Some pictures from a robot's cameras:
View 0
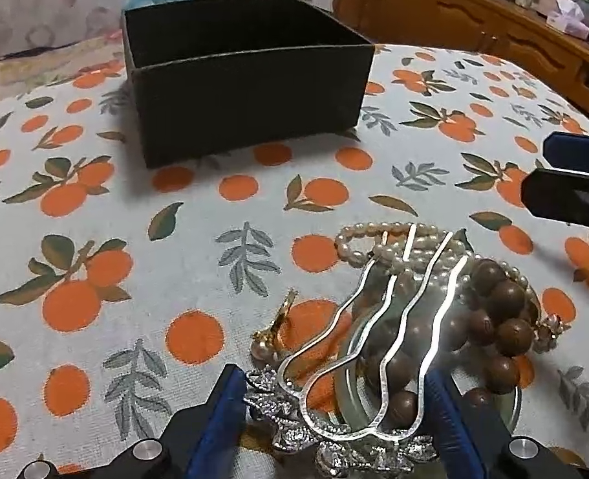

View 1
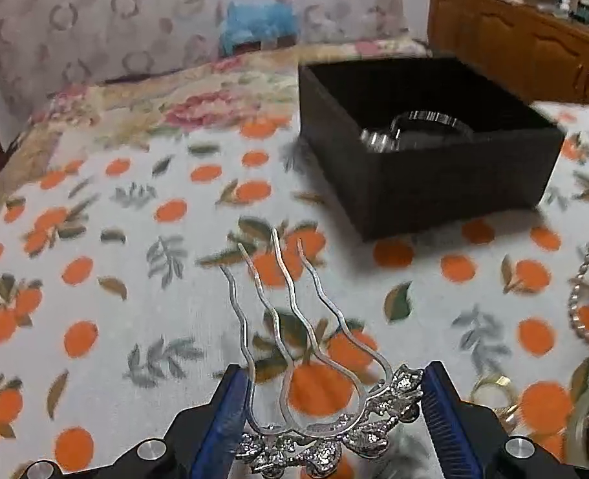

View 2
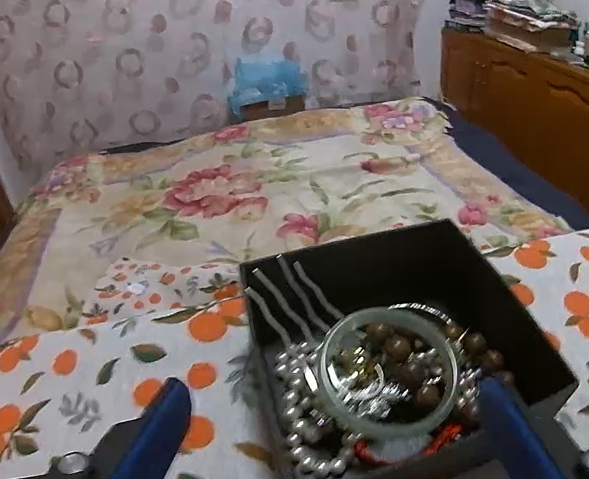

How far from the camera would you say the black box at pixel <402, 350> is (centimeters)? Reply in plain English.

Along the camera's viewing axis, the black box at pixel <402, 350> is 18.4 cm out.

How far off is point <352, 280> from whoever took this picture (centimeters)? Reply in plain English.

Point <352, 280> lies at roughly 22.8 cm from the camera.

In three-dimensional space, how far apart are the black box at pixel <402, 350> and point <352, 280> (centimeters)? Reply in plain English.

The distance from the black box at pixel <402, 350> to point <352, 280> is 5.7 cm.

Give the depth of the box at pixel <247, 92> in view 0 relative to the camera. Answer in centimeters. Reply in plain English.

The camera depth at the box at pixel <247, 92> in view 0 is 18.9 cm.

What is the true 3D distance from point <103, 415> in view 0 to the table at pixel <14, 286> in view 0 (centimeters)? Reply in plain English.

The estimated distance from the table at pixel <14, 286> in view 0 to point <103, 415> in view 0 is 7.7 cm.

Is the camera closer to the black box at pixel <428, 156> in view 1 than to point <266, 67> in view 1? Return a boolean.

True

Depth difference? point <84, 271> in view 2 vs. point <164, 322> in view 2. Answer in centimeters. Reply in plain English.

The depth of point <84, 271> in view 2 exceeds that of point <164, 322> in view 2 by 51.1 cm.

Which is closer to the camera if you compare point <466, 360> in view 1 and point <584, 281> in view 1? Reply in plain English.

Between point <466, 360> in view 1 and point <584, 281> in view 1, the one more in the foreground is point <466, 360> in view 1.

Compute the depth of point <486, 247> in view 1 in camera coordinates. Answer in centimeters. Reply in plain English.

The distance between the camera and point <486, 247> in view 1 comes out to 20.0 cm.

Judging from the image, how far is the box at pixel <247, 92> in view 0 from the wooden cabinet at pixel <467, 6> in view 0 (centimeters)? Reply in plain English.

In the real scene, the box at pixel <247, 92> in view 0 and the wooden cabinet at pixel <467, 6> in view 0 are separated by 155.5 cm, point to point.

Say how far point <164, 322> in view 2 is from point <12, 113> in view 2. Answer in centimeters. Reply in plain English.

Measured point to point, point <164, 322> in view 2 and point <12, 113> in view 2 are 206.0 cm apart.

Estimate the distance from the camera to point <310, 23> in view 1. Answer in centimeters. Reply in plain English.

From the lens, point <310, 23> in view 1 is about 187.8 cm away.

